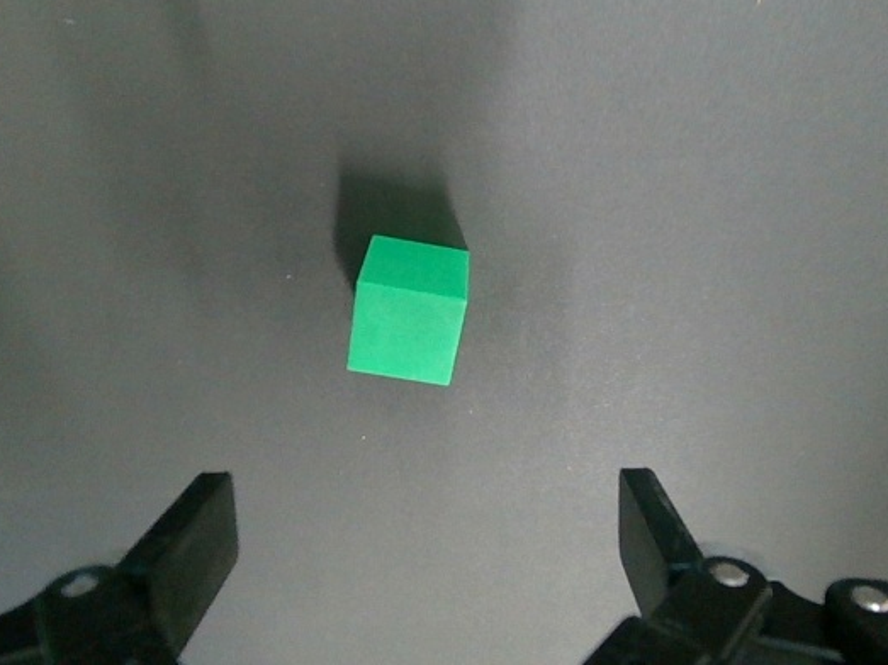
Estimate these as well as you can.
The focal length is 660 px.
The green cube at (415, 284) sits 20.7 centimetres from the camera.
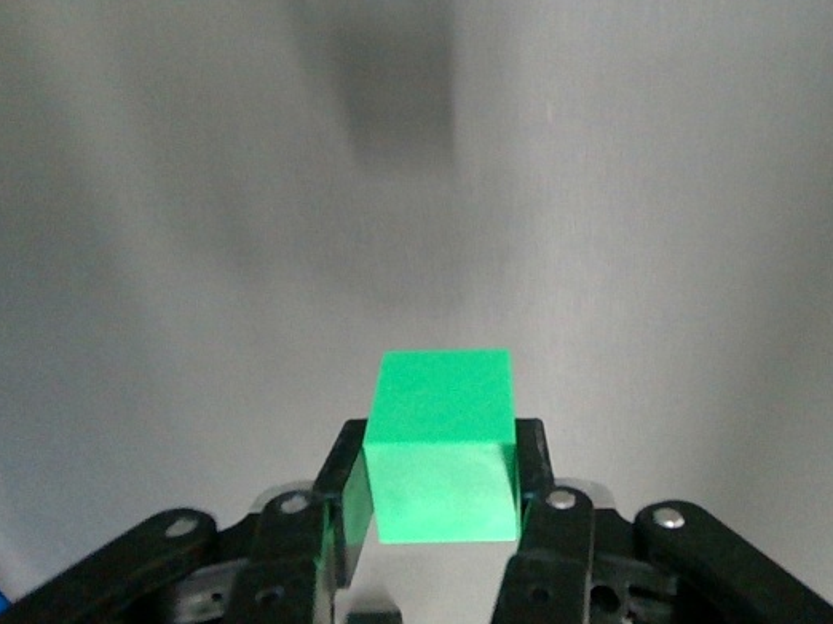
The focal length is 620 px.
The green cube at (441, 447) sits 13.9 centimetres from the camera.
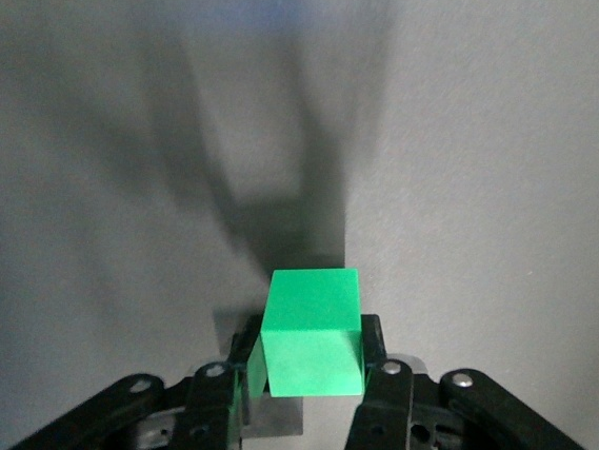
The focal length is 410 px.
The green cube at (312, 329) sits 14.1 centimetres from the camera.
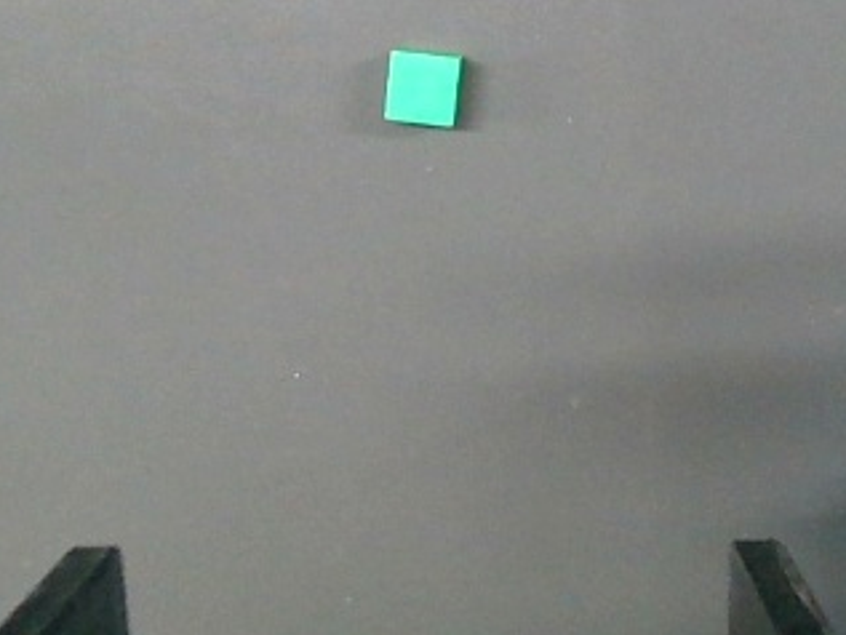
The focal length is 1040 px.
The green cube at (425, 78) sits 52.4 centimetres from the camera.
